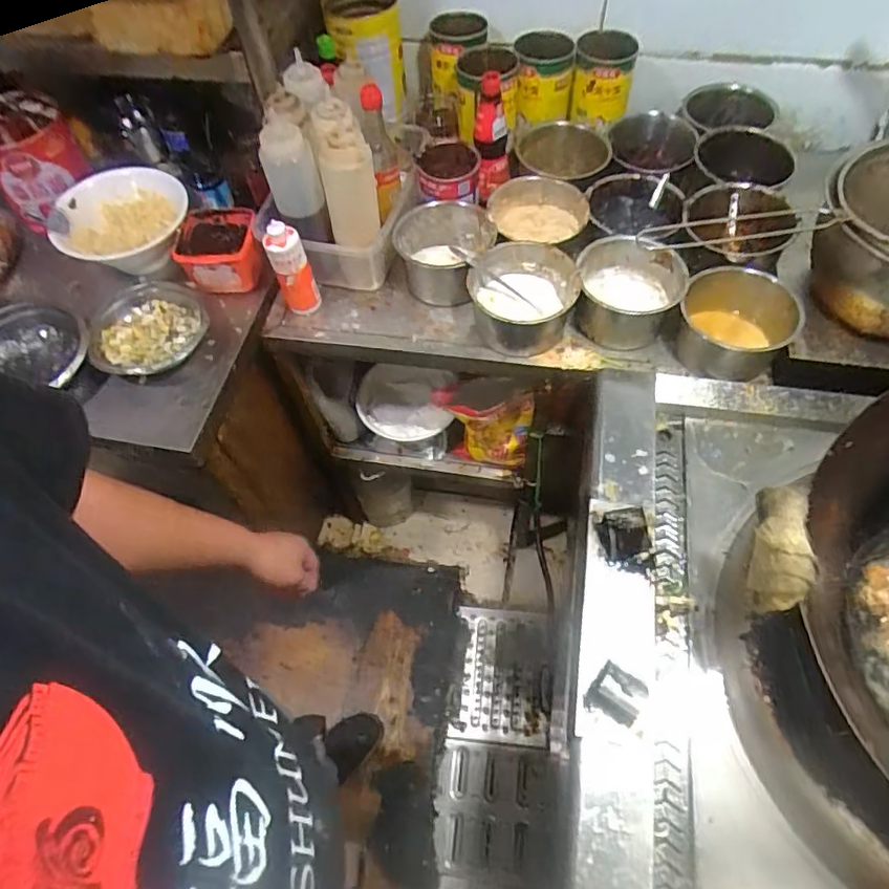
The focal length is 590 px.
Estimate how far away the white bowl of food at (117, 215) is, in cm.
95.1
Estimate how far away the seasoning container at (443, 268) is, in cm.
93.3
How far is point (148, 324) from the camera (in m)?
0.87
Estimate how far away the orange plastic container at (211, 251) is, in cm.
92.8
